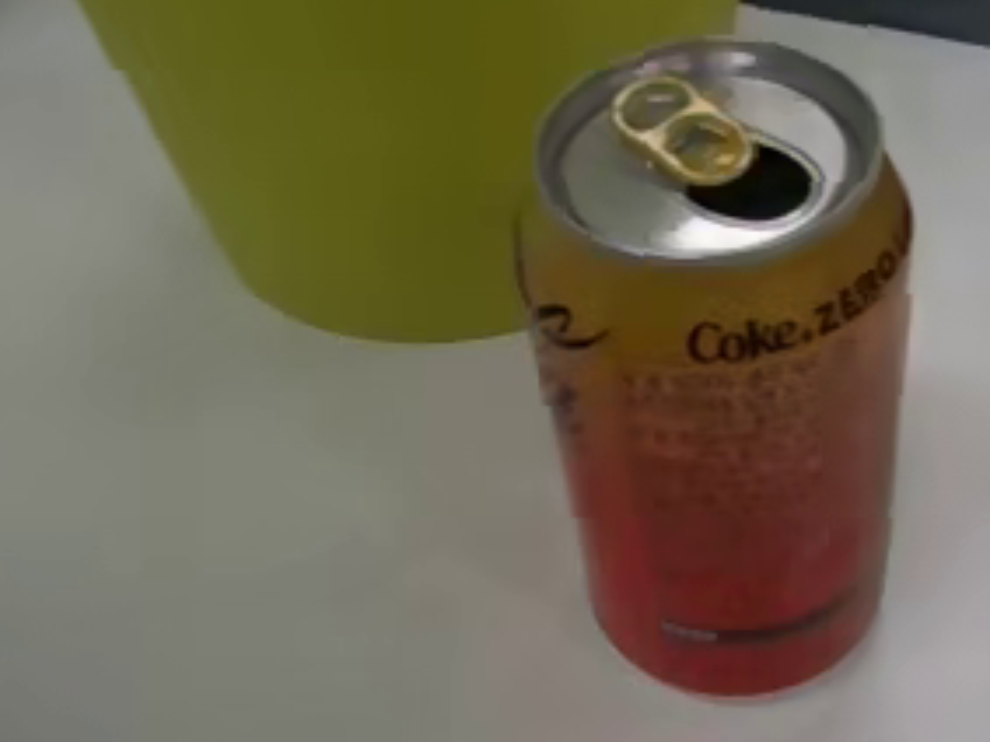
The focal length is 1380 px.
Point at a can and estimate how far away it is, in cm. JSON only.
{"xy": [722, 400], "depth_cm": 21.1}
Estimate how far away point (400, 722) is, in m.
0.30
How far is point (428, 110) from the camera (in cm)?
31.3
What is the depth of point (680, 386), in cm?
21.0
